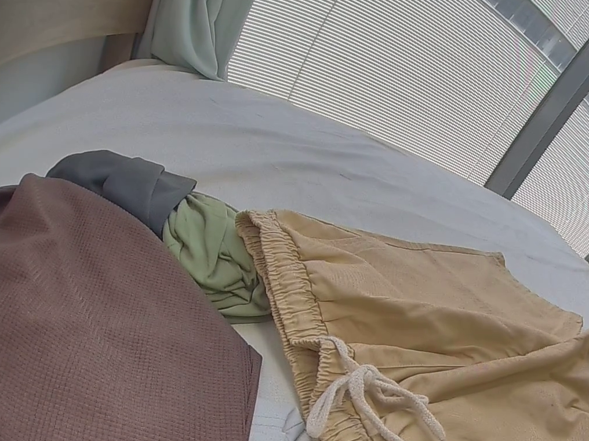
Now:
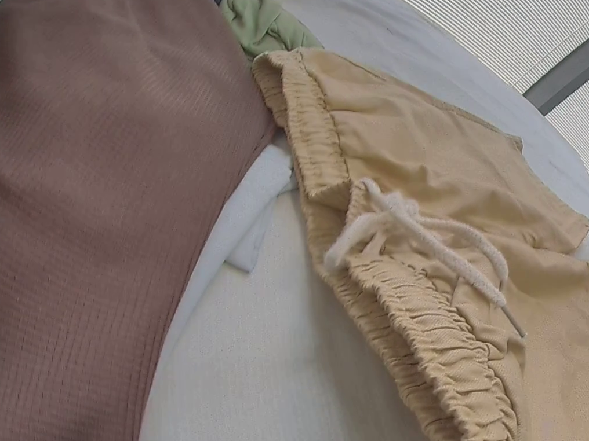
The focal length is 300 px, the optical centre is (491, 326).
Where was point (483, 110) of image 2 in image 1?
[453, 231]
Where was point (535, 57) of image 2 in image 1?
[489, 143]
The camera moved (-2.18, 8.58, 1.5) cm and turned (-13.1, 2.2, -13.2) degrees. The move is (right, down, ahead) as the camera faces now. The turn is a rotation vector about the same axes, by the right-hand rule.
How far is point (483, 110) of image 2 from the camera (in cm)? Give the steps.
Same point in image 1: (453, 231)
Lens distortion: too large to triangulate
Depth by eye ≈ 49.3 cm
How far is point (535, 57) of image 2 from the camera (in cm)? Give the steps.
Same point in image 1: (489, 143)
Lens distortion: too large to triangulate
Depth by eye ≈ 108.0 cm
